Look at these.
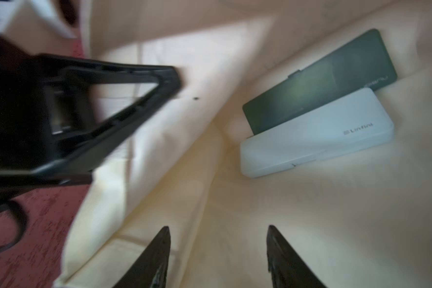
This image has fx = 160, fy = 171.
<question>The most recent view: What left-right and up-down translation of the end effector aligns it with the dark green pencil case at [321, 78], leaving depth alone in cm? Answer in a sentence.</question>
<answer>The sideways and vertical offset from the gripper's axis to the dark green pencil case at [321, 78] is 15.3 centimeters right and 6.0 centimeters up.</answer>
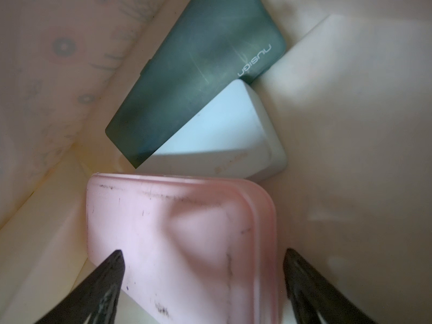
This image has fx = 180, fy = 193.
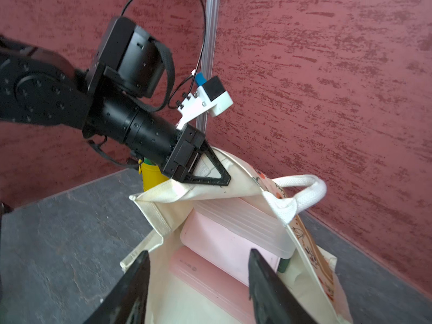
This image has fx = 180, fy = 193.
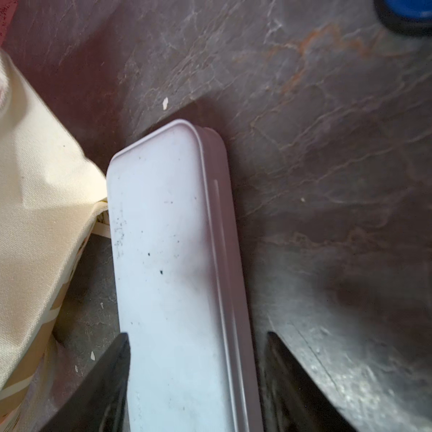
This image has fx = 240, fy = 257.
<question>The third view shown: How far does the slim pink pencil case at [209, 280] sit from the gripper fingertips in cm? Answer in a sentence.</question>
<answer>The slim pink pencil case at [209, 280] is located 30.1 centimeters from the end effector's fingertips.</answer>
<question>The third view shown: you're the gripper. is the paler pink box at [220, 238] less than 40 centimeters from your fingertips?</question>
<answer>yes</answer>
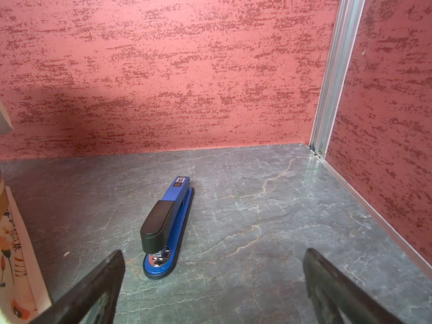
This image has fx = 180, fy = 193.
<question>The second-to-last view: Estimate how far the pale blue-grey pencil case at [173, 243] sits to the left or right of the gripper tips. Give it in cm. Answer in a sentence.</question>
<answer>The left/right gap between the gripper fingers and the pale blue-grey pencil case at [173, 243] measures 1.1 centimeters left.</answer>
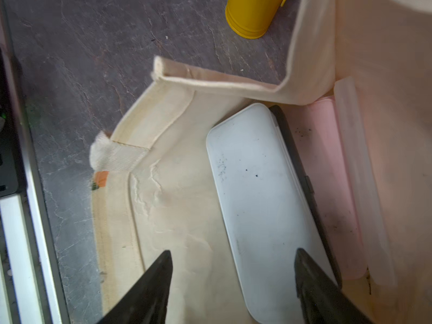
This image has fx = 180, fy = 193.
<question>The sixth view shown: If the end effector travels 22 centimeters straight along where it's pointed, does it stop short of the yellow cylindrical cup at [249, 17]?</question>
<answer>yes</answer>
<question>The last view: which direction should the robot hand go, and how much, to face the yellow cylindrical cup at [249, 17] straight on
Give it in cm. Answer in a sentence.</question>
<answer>Pointing the fingers straight at the yellow cylindrical cup at [249, 17] calls for a shift of 3.0 centimeters right and 15.3 centimeters up.</answer>
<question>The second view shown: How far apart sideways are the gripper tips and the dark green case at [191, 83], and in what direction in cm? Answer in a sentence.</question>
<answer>The sideways correction needed to align the end effector with the dark green case at [191, 83] is 0.8 centimeters left.</answer>
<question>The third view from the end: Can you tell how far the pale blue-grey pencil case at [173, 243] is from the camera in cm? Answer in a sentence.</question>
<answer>The distance between the lens and the pale blue-grey pencil case at [173, 243] is 12.6 centimeters.</answer>
